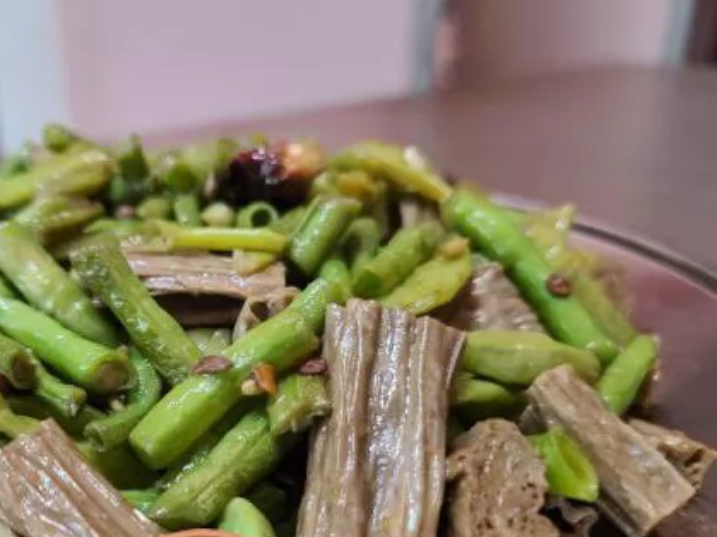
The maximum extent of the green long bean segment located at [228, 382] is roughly 4cm.
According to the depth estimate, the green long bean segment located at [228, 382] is 29cm from the camera.
